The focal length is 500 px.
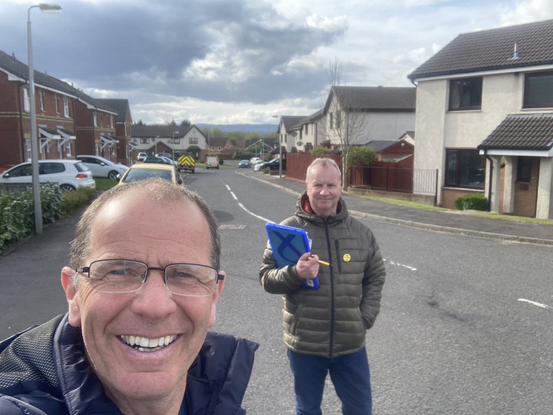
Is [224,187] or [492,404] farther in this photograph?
[224,187]

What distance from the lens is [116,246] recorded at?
1401mm

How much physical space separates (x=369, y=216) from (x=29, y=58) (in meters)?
10.8

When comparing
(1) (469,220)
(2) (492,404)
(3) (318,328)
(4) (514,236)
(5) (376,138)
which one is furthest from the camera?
(5) (376,138)

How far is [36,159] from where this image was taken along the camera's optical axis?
12.4m

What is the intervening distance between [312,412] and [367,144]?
33829 mm

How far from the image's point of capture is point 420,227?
14188 mm

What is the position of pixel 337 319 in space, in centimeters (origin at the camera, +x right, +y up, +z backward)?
(39, -72, -319)

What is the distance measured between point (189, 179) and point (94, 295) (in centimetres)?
3838

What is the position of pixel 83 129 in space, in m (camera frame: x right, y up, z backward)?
(-17.98, 7.29, -46.12)

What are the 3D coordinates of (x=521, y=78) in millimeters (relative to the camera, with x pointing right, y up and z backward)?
(9455, 4990, -19109)

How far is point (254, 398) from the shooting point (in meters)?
4.21

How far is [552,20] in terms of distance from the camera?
21.0 m

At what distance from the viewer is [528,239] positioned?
39.1 ft

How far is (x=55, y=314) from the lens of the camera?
6.13m

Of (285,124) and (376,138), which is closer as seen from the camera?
(376,138)

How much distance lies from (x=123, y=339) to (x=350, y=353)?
2.09m

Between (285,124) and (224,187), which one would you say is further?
(285,124)

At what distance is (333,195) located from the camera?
10.9ft

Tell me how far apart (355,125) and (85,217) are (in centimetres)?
3835

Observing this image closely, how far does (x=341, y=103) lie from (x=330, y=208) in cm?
2688

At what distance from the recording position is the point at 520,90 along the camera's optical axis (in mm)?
19188

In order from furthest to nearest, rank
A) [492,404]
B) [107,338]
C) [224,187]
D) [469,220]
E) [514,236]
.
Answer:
1. [224,187]
2. [469,220]
3. [514,236]
4. [492,404]
5. [107,338]
